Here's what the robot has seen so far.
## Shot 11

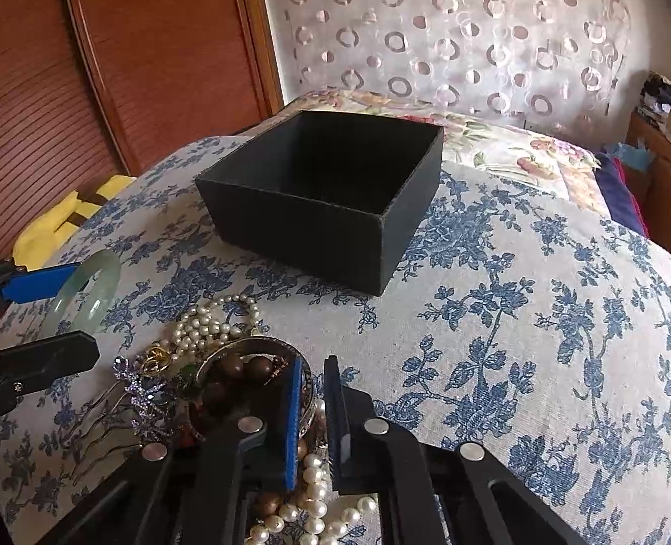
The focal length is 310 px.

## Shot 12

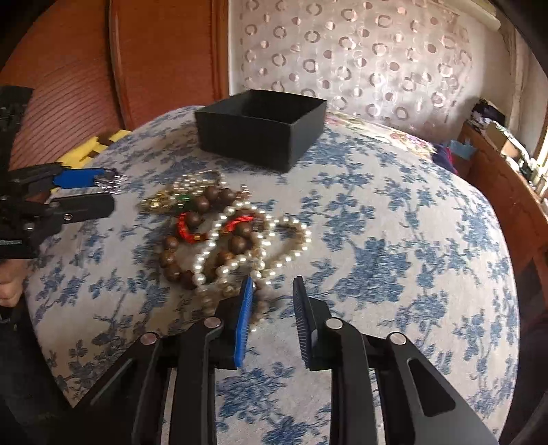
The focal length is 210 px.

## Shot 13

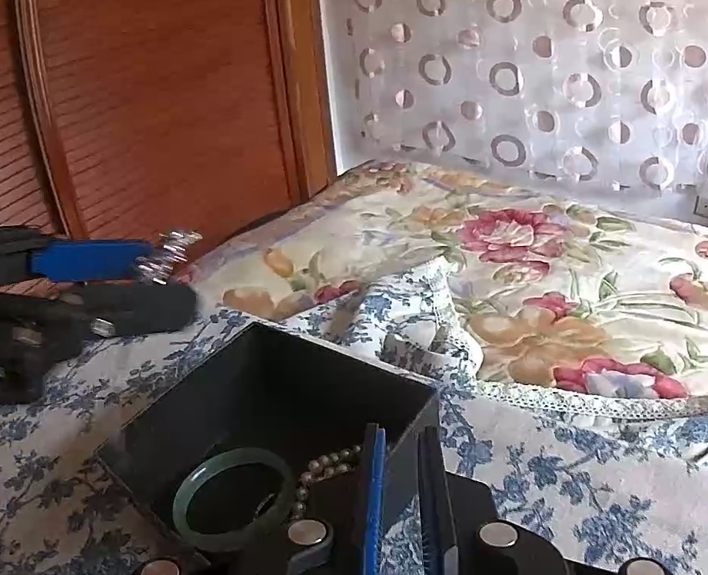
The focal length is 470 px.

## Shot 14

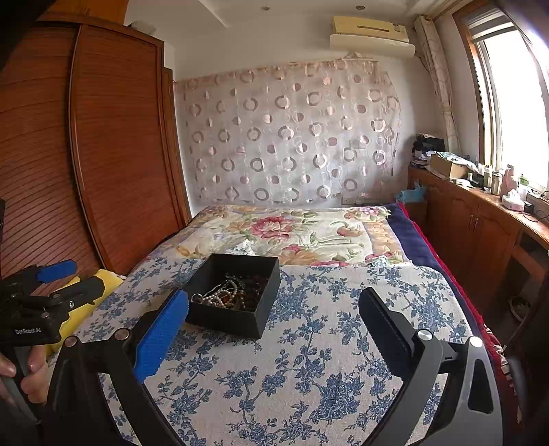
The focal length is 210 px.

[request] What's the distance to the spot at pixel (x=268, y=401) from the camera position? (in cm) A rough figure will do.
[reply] 18
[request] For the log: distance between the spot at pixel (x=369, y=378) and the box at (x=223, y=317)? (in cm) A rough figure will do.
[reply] 20
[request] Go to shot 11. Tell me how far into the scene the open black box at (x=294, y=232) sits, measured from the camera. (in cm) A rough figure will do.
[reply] 16
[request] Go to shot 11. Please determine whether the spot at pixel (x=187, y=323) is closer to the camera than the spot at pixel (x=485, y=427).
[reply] nope
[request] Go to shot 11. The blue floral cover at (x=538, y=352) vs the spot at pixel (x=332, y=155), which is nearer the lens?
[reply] blue floral cover at (x=538, y=352)
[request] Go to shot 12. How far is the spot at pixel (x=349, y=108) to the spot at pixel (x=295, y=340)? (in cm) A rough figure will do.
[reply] 215
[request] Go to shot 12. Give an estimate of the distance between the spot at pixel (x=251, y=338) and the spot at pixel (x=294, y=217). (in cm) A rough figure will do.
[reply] 10
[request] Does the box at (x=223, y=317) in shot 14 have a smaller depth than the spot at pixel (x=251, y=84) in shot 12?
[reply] yep
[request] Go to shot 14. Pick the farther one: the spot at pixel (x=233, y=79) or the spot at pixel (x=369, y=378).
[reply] spot at pixel (x=233, y=79)
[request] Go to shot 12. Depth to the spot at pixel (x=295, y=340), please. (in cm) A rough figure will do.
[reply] 11
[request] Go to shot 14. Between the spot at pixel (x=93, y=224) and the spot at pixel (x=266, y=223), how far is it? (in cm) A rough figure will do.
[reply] 101
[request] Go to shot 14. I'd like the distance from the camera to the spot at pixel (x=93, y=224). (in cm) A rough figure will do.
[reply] 69
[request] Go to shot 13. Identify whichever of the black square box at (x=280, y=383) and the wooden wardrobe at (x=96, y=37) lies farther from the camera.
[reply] wooden wardrobe
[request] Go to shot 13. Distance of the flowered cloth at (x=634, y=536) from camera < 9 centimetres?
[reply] nope
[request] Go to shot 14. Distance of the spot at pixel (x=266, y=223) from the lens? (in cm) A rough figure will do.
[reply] 134
